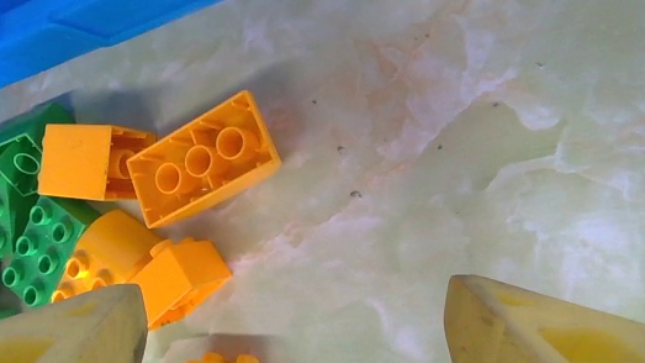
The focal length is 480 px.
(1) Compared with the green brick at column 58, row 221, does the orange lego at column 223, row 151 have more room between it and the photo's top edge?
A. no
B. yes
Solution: A.
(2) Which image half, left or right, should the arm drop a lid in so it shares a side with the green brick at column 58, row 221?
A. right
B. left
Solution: B.
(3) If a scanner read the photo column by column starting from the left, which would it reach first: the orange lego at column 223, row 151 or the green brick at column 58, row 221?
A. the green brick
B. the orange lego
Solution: A.
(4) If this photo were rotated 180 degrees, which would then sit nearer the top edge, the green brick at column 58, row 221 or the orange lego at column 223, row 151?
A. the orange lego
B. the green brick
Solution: B.
